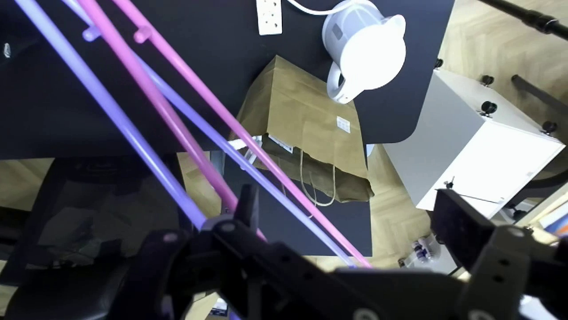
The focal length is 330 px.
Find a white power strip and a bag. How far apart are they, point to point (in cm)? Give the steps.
White power strip: pixel (267, 20), depth ~ 69.5 cm
Bag: pixel (306, 126), depth ~ 64.7 cm
Difference across the image ~ 24.4 cm
Depth difference = 69.5 - 64.7 = 4.8 cm
Distance = sqrt(difference across the image**2 + depth difference**2) = sqrt(24.4**2 + 4.8**2) = 24.9 cm
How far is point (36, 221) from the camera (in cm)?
94.2
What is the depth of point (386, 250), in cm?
257.8
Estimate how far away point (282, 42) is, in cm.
75.1
